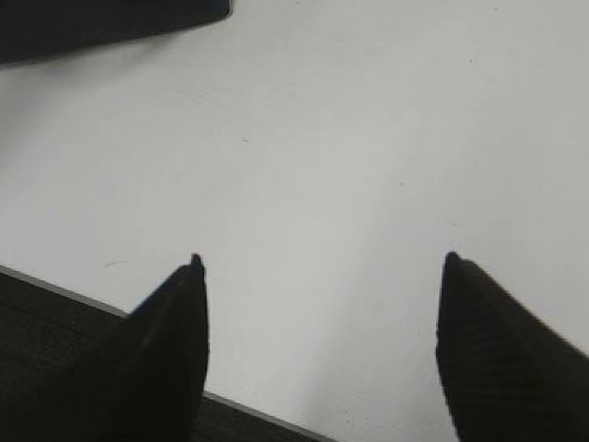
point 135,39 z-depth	479 millimetres
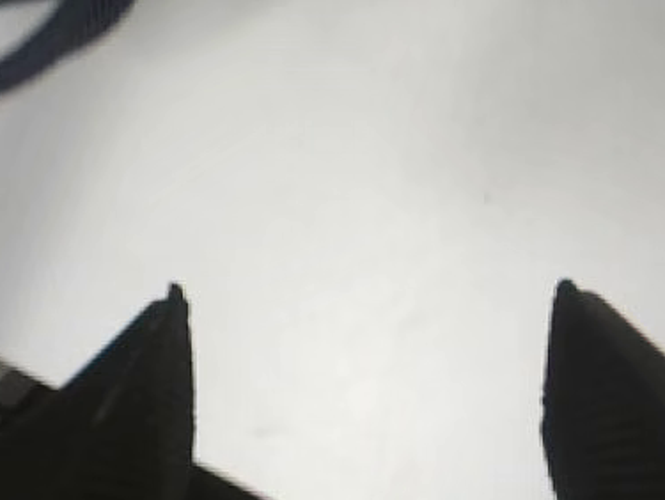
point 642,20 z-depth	296 millimetres
